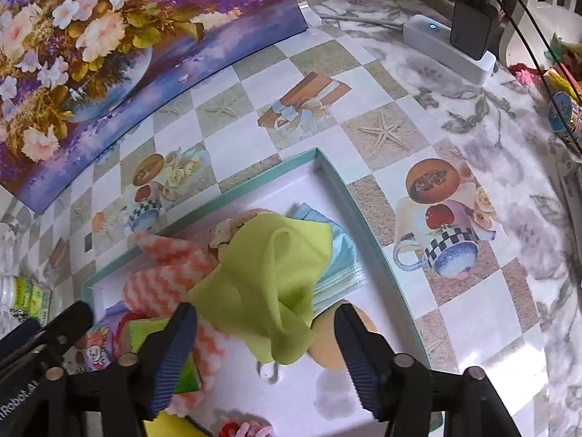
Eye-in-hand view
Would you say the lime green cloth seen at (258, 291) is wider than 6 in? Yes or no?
no
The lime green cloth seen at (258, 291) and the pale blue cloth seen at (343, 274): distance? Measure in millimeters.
71 mm
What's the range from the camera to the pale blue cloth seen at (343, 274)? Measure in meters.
0.174 m
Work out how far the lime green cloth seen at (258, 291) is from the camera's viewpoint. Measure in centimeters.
13.2 cm
